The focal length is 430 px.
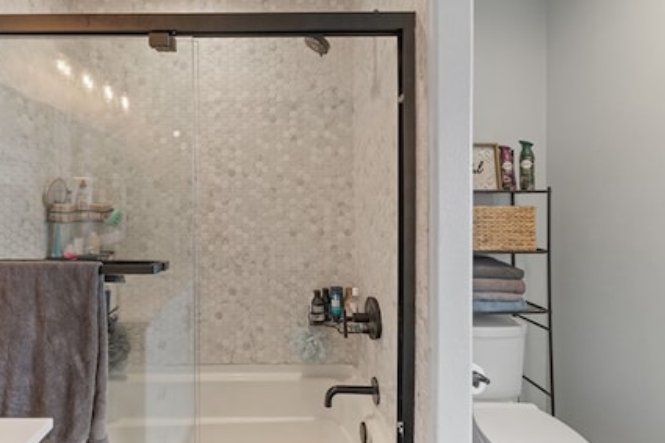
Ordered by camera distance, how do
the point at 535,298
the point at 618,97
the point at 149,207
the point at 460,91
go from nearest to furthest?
the point at 460,91 < the point at 149,207 < the point at 618,97 < the point at 535,298

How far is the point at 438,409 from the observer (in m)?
1.22

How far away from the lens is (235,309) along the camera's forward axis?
87.9 inches

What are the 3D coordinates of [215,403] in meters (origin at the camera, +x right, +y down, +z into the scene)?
(-0.57, 0.85, 2.06)

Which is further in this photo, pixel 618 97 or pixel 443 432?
pixel 618 97

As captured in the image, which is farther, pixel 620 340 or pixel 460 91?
pixel 620 340

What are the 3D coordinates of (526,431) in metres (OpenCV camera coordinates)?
(0.75, 0.82, 1.91)

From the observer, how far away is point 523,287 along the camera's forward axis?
84.6 inches

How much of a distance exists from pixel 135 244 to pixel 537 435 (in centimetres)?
171

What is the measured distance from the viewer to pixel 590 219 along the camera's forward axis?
2.29 m

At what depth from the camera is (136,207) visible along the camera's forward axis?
1457 millimetres

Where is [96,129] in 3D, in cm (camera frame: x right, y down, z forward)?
(-87, -34, 143)

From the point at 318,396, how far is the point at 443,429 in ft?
3.52

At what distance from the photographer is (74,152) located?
1415mm

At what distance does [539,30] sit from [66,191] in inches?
99.6

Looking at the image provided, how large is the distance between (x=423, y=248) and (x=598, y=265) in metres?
1.40

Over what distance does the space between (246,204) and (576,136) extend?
1.72 meters

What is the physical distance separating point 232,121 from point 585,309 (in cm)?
201

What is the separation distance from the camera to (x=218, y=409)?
207cm

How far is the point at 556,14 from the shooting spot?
2396 mm

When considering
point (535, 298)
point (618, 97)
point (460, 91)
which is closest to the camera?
point (460, 91)

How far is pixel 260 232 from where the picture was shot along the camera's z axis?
2253 mm

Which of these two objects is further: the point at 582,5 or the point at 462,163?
the point at 582,5
